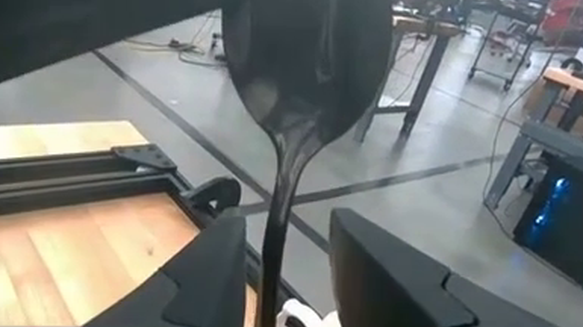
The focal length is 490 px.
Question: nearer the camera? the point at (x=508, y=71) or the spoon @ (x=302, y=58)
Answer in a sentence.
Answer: That's the spoon @ (x=302, y=58).

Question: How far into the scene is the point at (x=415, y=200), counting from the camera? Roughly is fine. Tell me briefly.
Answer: Estimated at 3.1 meters.

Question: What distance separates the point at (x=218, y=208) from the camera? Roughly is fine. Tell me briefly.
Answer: Roughly 0.6 meters from the viewpoint.

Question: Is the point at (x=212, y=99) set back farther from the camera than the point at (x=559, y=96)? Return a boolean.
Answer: True

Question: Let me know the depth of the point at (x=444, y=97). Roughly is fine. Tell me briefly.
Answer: 5.4 meters, roughly.

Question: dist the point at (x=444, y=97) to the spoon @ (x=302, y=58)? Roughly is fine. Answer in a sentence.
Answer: It comes to 5.5 meters.

